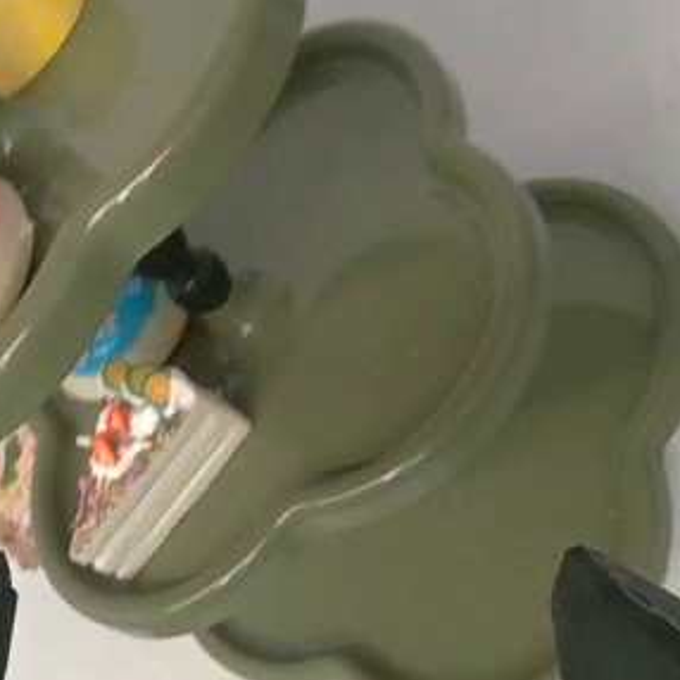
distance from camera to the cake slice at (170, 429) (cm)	33.9
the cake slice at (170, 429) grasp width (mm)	41
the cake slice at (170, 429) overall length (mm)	73
